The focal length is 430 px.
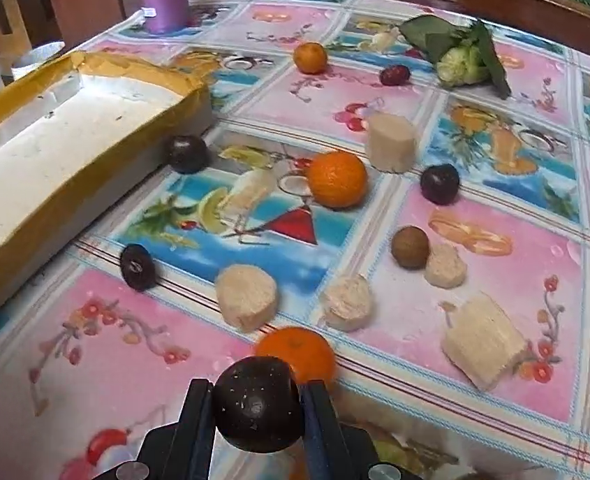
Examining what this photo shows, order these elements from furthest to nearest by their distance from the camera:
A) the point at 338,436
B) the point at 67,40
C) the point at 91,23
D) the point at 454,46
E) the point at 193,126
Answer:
1. the point at 67,40
2. the point at 91,23
3. the point at 454,46
4. the point at 193,126
5. the point at 338,436

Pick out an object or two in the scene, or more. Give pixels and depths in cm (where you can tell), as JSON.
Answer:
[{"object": "dark round fruit", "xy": [259, 405], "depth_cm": 10.5}, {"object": "orange", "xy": [299, 354]}]

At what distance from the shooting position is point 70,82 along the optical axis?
362 millimetres

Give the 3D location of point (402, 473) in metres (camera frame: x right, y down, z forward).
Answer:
(0.023, 0.046, 0.076)

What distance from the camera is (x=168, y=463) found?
0.076 metres

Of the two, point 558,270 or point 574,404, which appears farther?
point 558,270

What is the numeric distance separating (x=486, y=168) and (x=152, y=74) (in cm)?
26.8

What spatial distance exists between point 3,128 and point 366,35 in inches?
15.68

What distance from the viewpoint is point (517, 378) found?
17.8cm

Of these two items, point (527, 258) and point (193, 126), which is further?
point (193, 126)

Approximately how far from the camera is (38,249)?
21.5 cm

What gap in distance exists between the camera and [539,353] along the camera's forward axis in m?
0.186

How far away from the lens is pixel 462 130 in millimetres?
321

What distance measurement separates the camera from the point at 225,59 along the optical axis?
417 millimetres

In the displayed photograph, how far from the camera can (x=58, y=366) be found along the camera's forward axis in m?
0.182

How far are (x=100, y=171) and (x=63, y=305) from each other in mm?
83

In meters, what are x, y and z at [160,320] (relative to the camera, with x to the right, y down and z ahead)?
(-0.066, 0.039, 0.203)

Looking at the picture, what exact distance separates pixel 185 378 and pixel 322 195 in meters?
0.124
